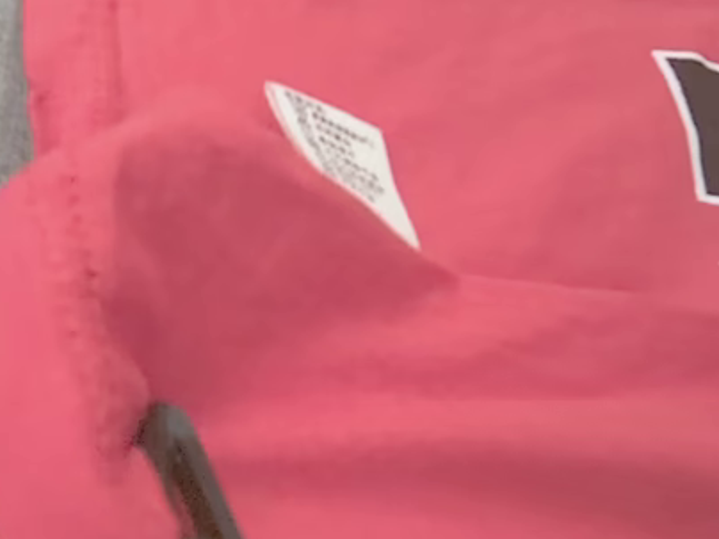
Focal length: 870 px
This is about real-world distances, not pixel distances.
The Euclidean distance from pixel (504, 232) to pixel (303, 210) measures 6cm.
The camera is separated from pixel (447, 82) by 19cm.
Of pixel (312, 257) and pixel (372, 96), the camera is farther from pixel (372, 96).
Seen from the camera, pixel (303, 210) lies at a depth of 12cm.
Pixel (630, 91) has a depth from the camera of 21cm.
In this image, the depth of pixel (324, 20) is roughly 18cm.
